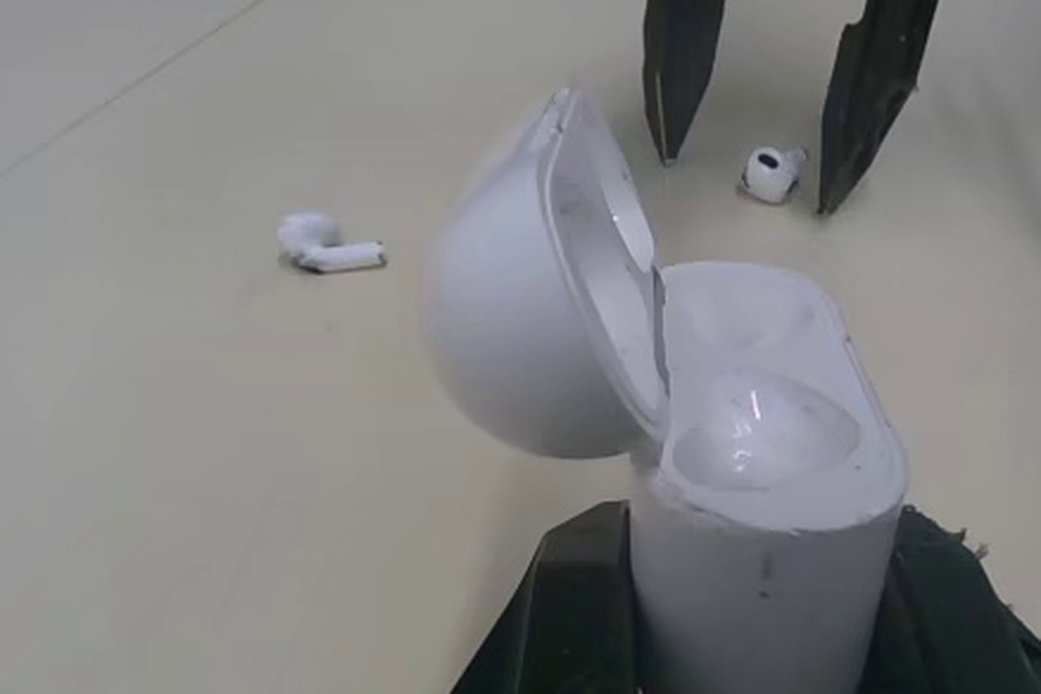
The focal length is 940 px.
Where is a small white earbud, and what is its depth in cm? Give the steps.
Pixel: (310, 234)
Edge pixels: (279, 242), (379, 242)
Span in the image = 379 - 279 = 100 px
Actual span ≈ 2.3 cm
Distance from the camera = focal length * actual span / span in the image = 940 * 2.3 / 100 = 21.6 cm
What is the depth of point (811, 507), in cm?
6.5
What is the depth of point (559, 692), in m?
0.063
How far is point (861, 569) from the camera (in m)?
0.067
